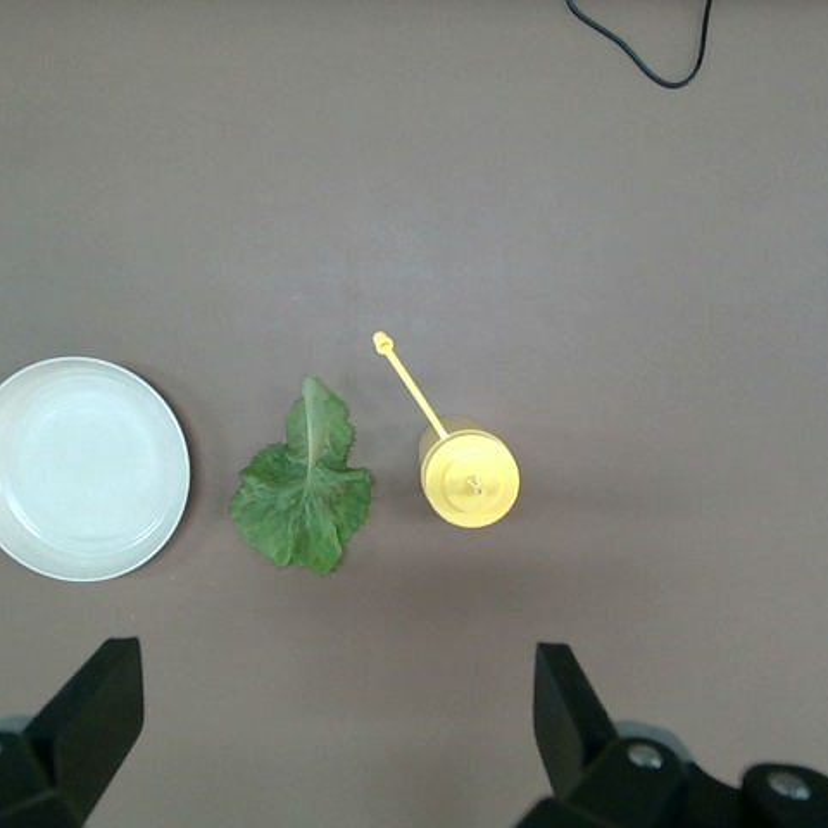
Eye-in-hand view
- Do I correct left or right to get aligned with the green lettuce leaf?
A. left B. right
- A. left
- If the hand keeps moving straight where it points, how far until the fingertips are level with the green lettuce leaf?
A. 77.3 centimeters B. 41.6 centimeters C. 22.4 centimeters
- B. 41.6 centimeters
